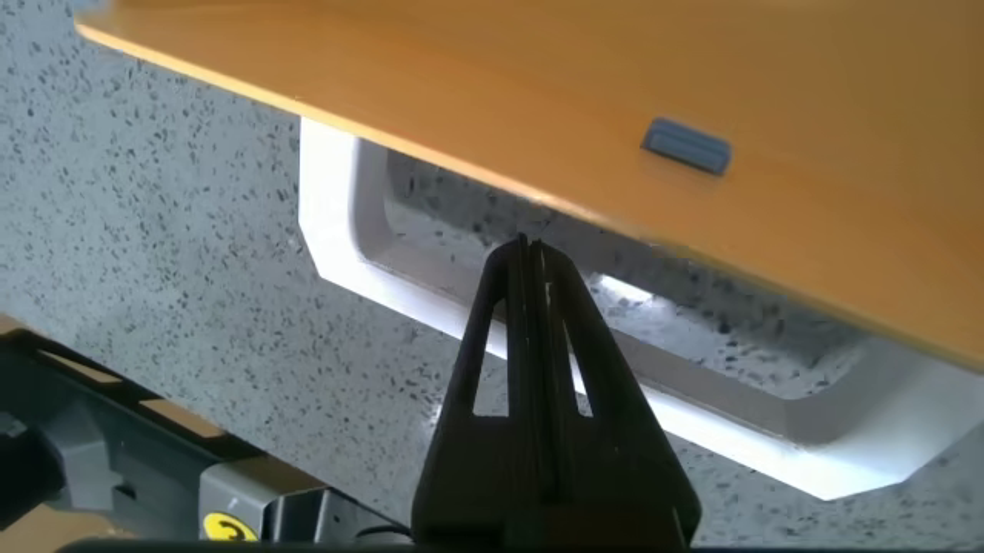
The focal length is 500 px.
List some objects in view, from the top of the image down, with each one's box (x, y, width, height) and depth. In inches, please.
dark blue eraser: [643, 118, 89, 57]; 3.9 in
white plastic tray: [300, 120, 684, 379]; 4.4 in

